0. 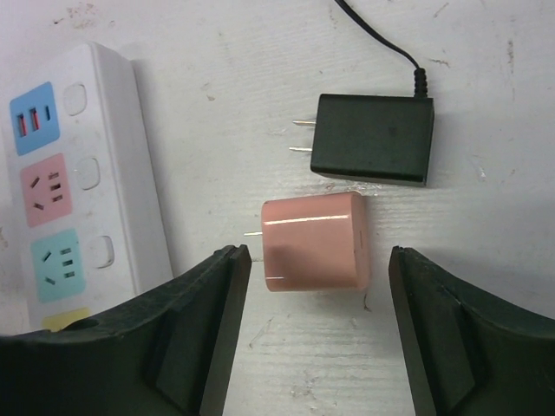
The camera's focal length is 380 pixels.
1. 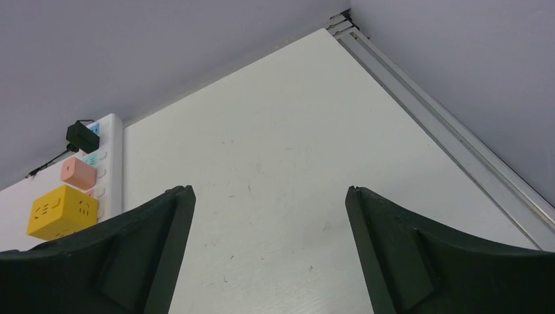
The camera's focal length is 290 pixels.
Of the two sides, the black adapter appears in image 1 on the left.
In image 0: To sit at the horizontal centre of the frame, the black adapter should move left.
